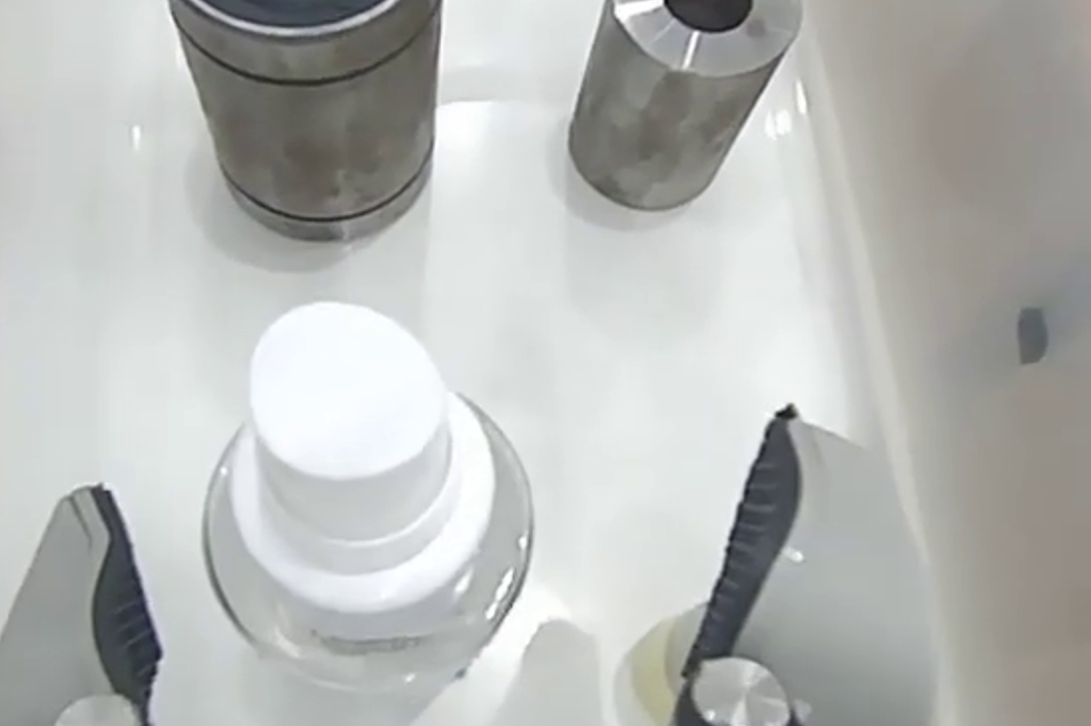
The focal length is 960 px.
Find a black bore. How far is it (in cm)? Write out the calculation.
Position in the image: (302, 52)
Endpoints: (174, 22), (441, 22)
Size in the image = 441 − 174 = 267 px
Real size ≈ 4.7 cm
Distance = focal length × real size ÷ size in the image = 960 × 4.7 ÷ 267 = 16.9 cm
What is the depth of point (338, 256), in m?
0.226
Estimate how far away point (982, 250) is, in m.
0.179
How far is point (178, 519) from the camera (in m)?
0.210
